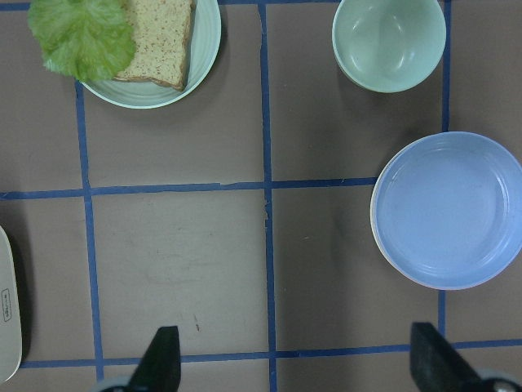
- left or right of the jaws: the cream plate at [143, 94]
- With respect to the fingers, the cream plate at [143, 94] is located on the left.
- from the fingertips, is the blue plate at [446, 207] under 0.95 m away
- yep
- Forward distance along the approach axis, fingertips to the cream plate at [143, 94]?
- Only counting the approach direction, the cream plate at [143, 94] is forward of the fingertip plane by 0.340 m.
